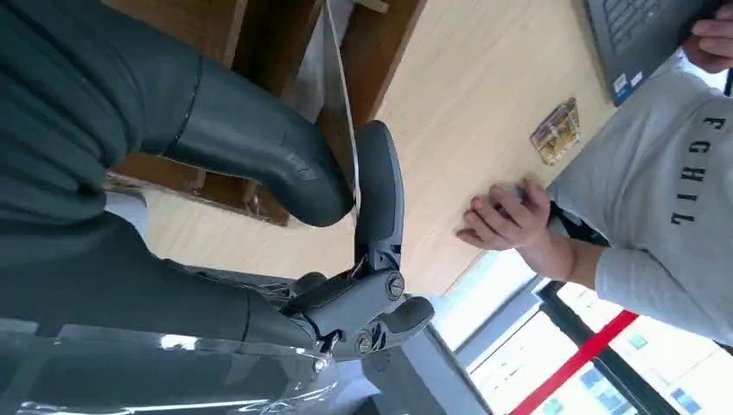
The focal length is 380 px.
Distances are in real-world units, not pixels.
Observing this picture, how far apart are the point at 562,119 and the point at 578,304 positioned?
3433 millimetres

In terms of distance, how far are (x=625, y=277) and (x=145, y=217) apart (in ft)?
2.490

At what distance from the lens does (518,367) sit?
3.521 metres

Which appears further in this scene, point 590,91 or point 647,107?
point 647,107

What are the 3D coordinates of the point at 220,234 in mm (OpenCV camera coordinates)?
(-132, 22, 336)

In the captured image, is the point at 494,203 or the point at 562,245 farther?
the point at 562,245

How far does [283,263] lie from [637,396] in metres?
3.266

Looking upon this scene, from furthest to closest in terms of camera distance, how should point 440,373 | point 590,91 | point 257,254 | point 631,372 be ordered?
point 631,372 > point 440,373 > point 590,91 > point 257,254

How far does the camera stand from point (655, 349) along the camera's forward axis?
2.811 meters

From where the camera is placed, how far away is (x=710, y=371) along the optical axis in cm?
259.6

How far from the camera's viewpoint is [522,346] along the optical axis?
3.525 meters

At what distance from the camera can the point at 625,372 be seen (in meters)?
2.747

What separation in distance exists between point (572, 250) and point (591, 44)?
43.7cm

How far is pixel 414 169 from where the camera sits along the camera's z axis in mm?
409

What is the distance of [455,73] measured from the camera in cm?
35.4

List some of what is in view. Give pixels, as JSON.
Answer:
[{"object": "thin pale card", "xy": [339, 78]}]

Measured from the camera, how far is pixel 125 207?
0.820 feet

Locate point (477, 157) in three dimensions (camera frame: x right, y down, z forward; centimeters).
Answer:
(13.4, -6.4, 45.2)
